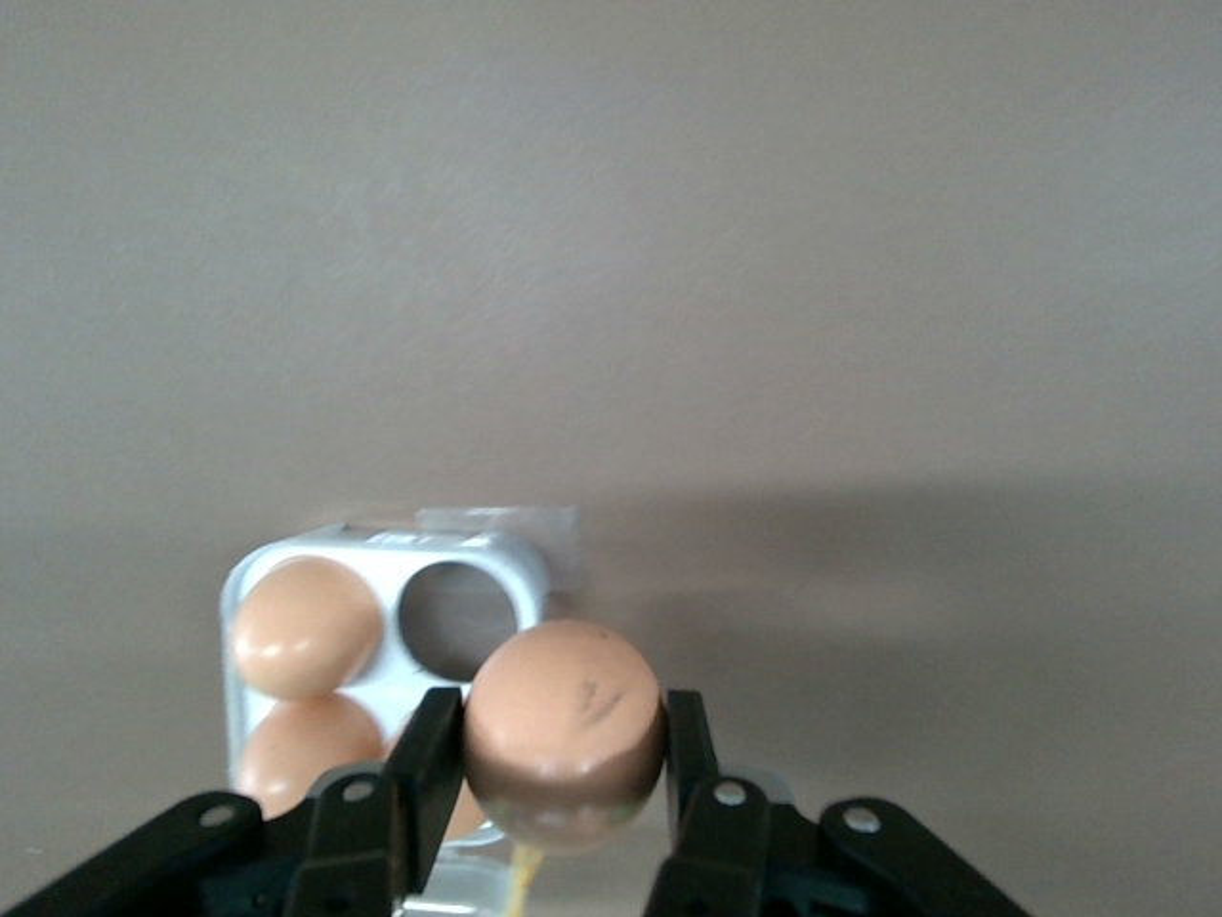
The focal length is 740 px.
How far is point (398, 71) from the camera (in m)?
0.251
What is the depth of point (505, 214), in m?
0.254
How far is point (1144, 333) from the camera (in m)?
0.248
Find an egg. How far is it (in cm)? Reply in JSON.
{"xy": [308, 623], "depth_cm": 21.9}
